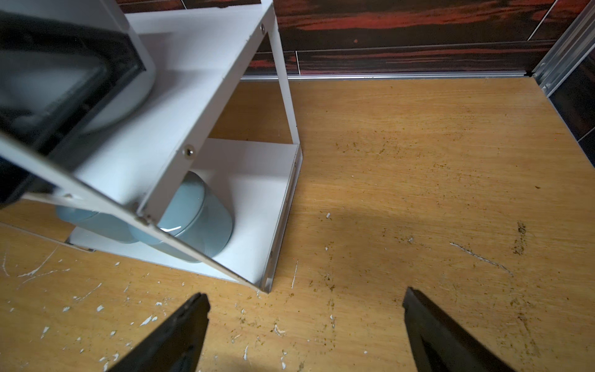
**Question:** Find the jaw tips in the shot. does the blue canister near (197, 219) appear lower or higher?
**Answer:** In the shot, the blue canister near (197, 219) appears higher than the jaw tips.

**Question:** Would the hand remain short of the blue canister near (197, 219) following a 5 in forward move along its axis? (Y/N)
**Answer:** N.

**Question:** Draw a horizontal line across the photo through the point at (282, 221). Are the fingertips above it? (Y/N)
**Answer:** N.

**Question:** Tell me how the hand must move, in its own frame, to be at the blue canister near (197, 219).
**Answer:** Move 10.1 cm left, 2.8 cm down and 10.0 cm forward.

